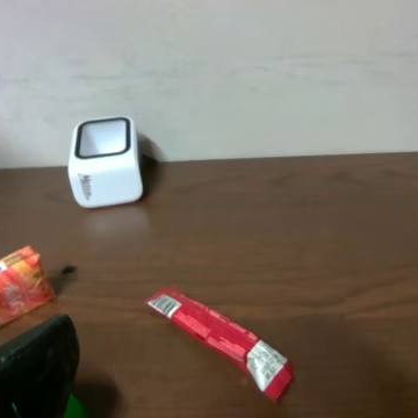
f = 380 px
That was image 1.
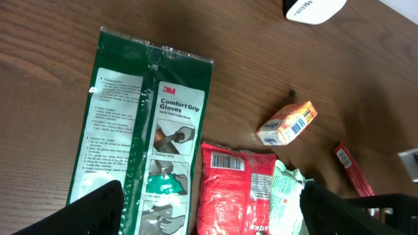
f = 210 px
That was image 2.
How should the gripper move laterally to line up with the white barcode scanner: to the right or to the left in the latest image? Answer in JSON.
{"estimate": "right"}
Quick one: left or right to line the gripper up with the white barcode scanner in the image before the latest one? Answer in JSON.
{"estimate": "left"}
